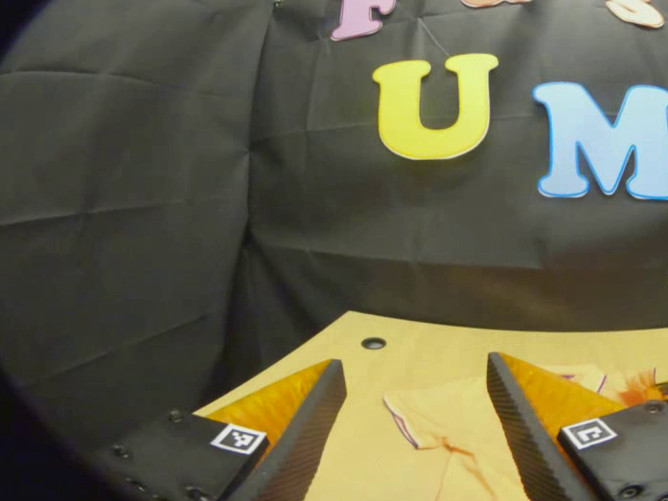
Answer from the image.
**Give me the range from the camera to pixel (305, 127). (Unit: inches) Round it.**
roughly 40 in

**Which lies at a shorter distance from the camera: pixel (395, 284) or pixel (546, 167)?**
pixel (546, 167)

**Depth to pixel (242, 22), please. (Unit: inches) Round it.**
roughly 41 in

**Distance of pixel (490, 116) from the lens in inches? Round it.**
roughly 26 in

**Length of the straight line joining pixel (395, 284) and pixel (641, 148) in inches? Round it.**
roughly 31 in

**How far away from the viewer does pixel (641, 148) sit in inches? Round it.**
roughly 16 in

**What's the range from the camera to pixel (605, 19) in inches? Round it.**
roughly 15 in

